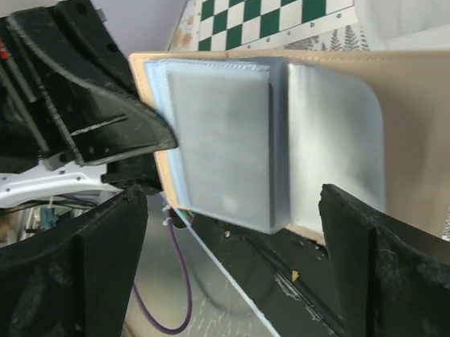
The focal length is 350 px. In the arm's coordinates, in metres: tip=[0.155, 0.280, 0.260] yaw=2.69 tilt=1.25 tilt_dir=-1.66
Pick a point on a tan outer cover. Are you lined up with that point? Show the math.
Tan outer cover: at (422, 81)
Where the gripper would land if it went straight down: (289, 197)
Error right in the image ~ 0.067 m
Error up in the image ~ 0.040 m
Image right, in the arm's axes = (cos(yaw), sin(yaw)) = (cos(2.69), sin(2.69)) = (-0.900, 0.436)
Image up, in the arm's axes = (-sin(yaw), cos(yaw)) = (-0.436, -0.900)
Move = error right * image right + error up * image up = 0.067 * (-0.900, 0.436) + 0.040 * (-0.436, -0.900) = (-0.078, -0.007) m
Target = tip + move = (0.155, 0.280) + (-0.078, -0.007) = (0.077, 0.273) m
Length of the move = sqrt((-0.078)**2 + (-0.007)**2) = 0.078 m
Lined up (within 0.02 m)? 0.078 >= 0.02, so no
